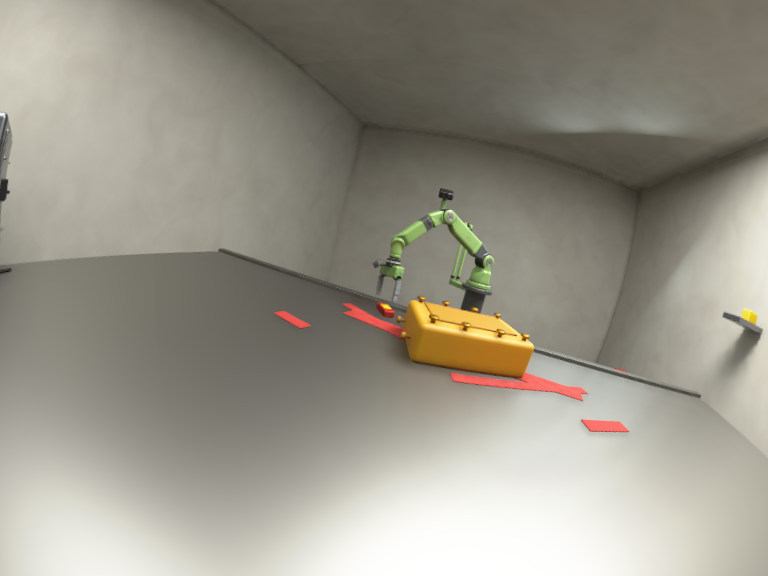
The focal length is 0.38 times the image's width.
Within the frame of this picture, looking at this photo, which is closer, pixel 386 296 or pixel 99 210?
pixel 99 210

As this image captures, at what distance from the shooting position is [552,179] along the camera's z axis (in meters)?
3.543

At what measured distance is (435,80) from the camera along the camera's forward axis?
2448 mm

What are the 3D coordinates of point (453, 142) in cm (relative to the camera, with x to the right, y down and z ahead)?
(104.9, -219.7, 395.3)

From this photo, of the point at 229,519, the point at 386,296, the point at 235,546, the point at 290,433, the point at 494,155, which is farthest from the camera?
the point at 386,296

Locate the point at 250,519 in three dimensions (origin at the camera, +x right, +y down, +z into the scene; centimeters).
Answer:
(-16.3, 28.2, 25.1)

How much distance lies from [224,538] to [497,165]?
178.24 inches

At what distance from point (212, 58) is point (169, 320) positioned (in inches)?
94.18

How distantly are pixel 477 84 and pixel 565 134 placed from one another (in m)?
1.257

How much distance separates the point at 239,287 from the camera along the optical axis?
1142 millimetres

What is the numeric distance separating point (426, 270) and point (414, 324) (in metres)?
3.489

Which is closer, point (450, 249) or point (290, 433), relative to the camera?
point (290, 433)

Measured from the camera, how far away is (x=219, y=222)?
245.2 cm

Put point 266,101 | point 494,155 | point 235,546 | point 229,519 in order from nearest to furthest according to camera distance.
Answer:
point 235,546
point 229,519
point 266,101
point 494,155

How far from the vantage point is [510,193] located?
378.2cm

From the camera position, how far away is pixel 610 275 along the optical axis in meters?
3.393

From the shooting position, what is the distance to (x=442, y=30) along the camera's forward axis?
1602 mm

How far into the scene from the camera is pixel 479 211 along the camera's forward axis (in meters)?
3.965

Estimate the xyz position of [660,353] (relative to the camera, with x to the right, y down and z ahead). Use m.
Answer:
(2.908, 0.689, 2.036)

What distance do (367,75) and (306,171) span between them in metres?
1.446

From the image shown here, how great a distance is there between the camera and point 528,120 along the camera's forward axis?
267.2 cm

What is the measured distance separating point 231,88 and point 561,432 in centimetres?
315.5

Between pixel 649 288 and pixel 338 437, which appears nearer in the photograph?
pixel 338 437
